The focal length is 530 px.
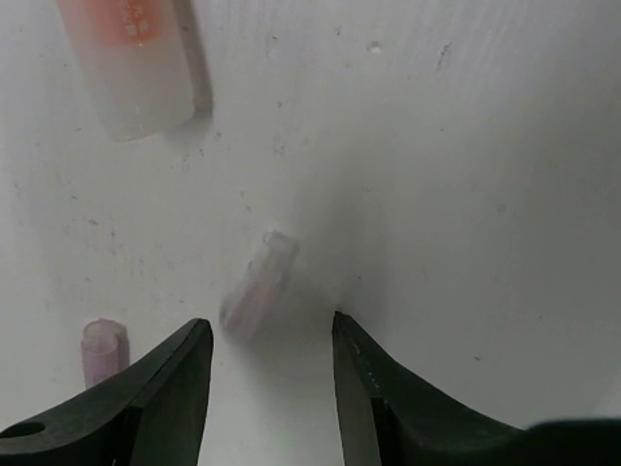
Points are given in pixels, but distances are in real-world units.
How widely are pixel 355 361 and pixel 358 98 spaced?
0.056 m

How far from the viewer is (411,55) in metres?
0.109

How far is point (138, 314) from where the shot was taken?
162mm

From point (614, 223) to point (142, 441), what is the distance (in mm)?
106

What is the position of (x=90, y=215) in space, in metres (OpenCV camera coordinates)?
(-0.062, -0.005, 0.147)

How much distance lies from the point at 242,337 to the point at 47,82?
87mm

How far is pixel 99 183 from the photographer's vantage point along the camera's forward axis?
14.1cm

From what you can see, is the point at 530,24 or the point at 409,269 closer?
the point at 530,24

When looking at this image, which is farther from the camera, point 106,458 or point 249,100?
point 249,100

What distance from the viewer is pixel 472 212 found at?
12.4 cm

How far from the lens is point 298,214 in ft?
0.437

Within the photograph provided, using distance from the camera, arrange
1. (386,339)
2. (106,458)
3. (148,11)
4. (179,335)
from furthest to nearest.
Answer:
(386,339), (179,335), (148,11), (106,458)

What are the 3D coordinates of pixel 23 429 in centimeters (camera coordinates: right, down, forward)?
(-4.1, 2.8, 7.1)

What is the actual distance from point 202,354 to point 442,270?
0.205 ft

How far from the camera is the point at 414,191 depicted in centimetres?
12.4

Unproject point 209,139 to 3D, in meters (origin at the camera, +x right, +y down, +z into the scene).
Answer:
(-0.025, -0.023, 0.128)

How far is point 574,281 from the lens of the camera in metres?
0.127

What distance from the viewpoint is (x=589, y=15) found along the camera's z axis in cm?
10.0

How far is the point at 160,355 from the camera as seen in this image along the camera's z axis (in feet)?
0.352

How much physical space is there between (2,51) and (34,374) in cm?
11.8

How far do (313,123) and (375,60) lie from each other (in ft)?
0.063

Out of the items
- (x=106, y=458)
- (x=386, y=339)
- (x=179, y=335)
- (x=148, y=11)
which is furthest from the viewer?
(x=386, y=339)
